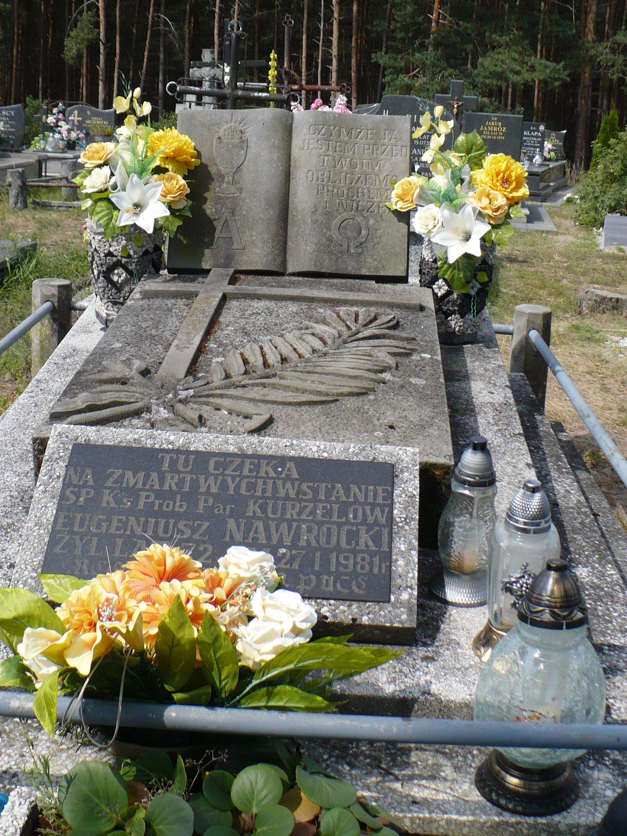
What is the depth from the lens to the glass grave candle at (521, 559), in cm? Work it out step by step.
Opposite edges: (537, 479), (482, 660)
True size parallel to the image plane ≈ 31.0 cm
Apparent size = √((537 − 482)² + (660 − 479)²) = 189 px
Focal length ≈ 1190 px
Distance from the camera = focal length × true size ÷ apparent size = 1190 × 31.0 ÷ 189 = 195.2 cm
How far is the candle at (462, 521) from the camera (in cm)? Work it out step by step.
Opposite edges: (475, 436), (456, 605)
True size parallel to the image plane ≈ 29.1 cm
Apparent size = √((475 − 456)² + (605 − 436)²) = 170 px
Distance from the camera = focal length × true size ÷ apparent size = 1190 × 29.1 ÷ 170 = 203.7 cm
